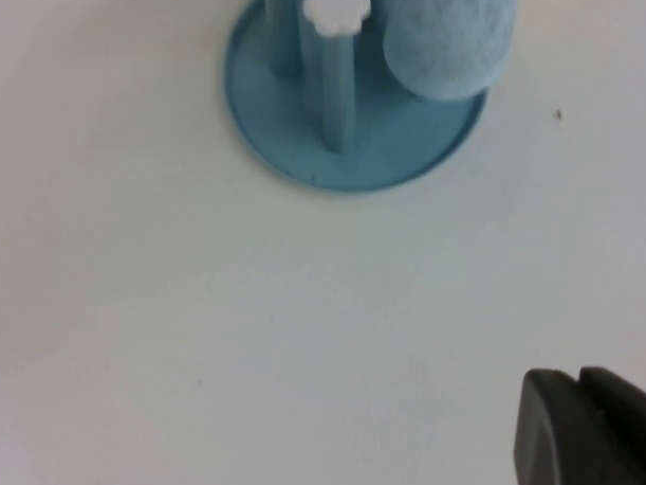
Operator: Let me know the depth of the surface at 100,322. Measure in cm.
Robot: About 41.4 centimeters
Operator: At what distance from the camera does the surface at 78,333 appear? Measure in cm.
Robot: About 41.3 centimeters
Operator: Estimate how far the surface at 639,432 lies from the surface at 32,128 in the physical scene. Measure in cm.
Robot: About 46.1 centimeters
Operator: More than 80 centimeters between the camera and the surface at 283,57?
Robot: No
